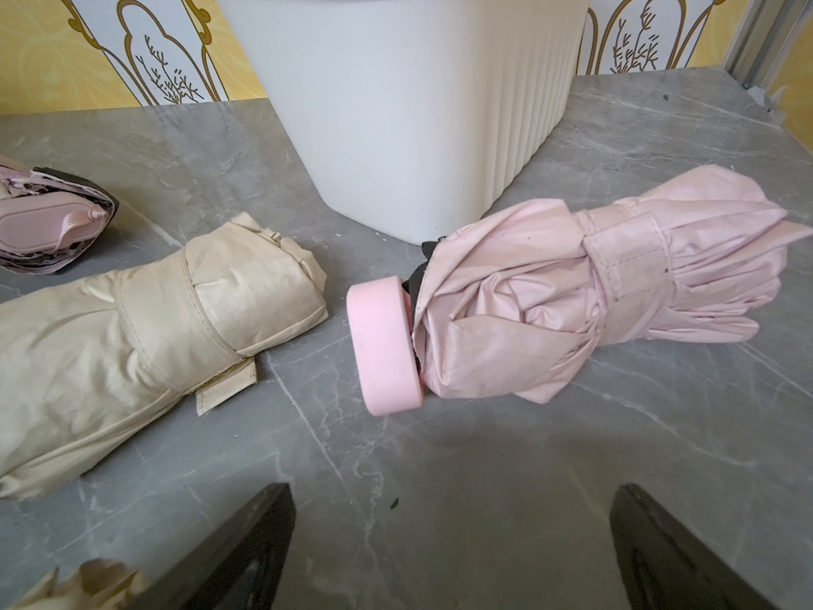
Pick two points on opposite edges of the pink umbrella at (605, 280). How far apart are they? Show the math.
Real size ≈ 19.0 cm
Opposite edges: (356, 358), (791, 222)
Size in pixels = √((791 − 356)² + (358 − 222)²) = 456 px
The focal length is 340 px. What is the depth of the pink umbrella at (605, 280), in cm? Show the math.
Depth = focal length × real size / size in pixels = 340 × 19.0 / 456 = 14.2 cm
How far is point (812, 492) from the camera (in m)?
0.140
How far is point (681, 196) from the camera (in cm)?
15.3
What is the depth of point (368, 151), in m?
0.182
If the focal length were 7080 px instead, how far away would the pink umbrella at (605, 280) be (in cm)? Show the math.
Depth = focal length × real size / size in pixels = 7080 × 19.0 / 456 = 295.0 cm
